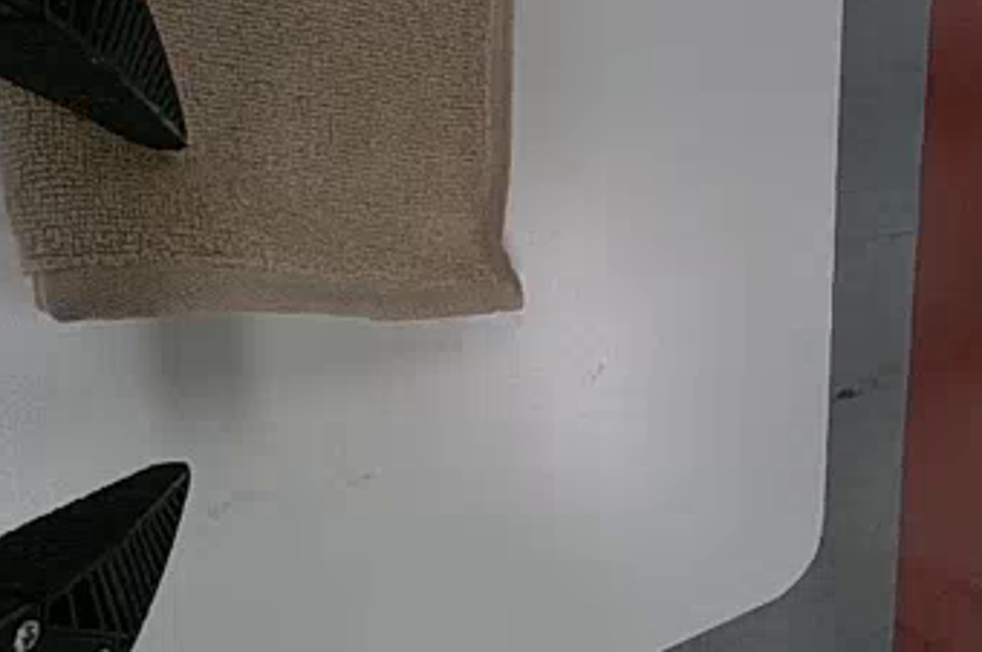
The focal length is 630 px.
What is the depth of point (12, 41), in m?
0.119
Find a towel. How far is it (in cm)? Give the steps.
Position in the image: (319, 134)
Opposite edges: (1, 139), (509, 139)
Apparent size = 509 - 1 = 508 px
Real size ≈ 15.9 cm
Distance from the camera = focal length * real size / apparent size = 630 * 15.9 / 508 = 19.7 cm
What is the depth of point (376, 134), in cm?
21.5
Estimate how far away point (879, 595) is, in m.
1.927
